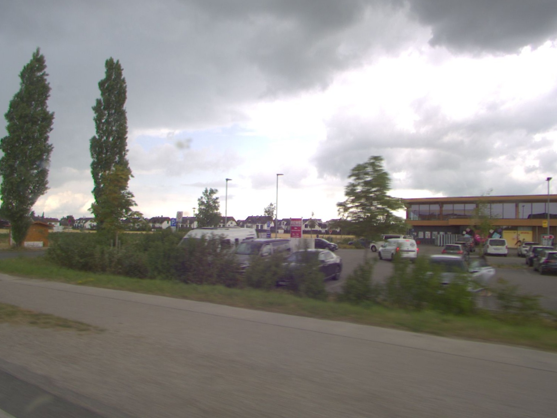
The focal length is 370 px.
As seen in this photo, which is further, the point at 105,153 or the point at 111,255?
the point at 105,153

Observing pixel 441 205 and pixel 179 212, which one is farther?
pixel 441 205

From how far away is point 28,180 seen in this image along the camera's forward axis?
91.4ft

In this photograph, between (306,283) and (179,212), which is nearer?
(306,283)

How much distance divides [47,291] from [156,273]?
436 centimetres

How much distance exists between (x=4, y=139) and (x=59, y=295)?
84.9ft

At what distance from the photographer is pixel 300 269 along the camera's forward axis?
13.4 m

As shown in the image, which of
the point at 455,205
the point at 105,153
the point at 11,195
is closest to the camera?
the point at 11,195

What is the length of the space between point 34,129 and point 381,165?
2766cm

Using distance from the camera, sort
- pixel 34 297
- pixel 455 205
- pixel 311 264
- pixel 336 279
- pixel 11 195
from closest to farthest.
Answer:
pixel 34 297
pixel 311 264
pixel 336 279
pixel 11 195
pixel 455 205

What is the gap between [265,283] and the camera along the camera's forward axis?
1237cm

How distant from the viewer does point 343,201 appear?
1245 centimetres

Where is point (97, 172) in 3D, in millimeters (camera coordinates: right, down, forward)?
(-16371, -3186, 33101)

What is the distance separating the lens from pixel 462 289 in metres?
8.57

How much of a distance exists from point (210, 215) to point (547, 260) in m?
33.9

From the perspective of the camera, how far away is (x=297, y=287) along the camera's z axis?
13.7 m

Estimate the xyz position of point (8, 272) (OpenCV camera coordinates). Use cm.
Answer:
(-1003, 227, 1346)

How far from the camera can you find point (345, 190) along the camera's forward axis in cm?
1272

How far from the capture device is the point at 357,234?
498 inches

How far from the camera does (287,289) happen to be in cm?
1579

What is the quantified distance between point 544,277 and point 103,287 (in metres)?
22.8

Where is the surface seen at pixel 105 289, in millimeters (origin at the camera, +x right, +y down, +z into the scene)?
(-4825, 2150, 10129)

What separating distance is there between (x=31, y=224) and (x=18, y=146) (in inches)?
235
